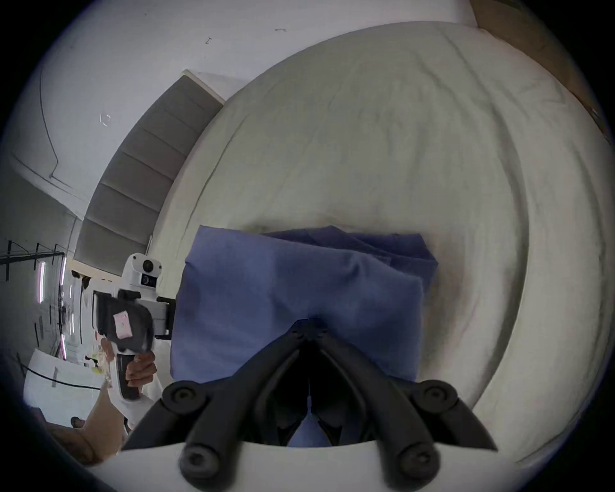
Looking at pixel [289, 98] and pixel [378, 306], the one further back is pixel [289, 98].
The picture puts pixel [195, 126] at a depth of 717 millimeters.
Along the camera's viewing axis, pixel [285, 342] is 78 millimeters out.
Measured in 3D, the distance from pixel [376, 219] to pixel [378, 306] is 63 millimeters.
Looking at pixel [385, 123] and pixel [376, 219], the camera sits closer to pixel [376, 219].
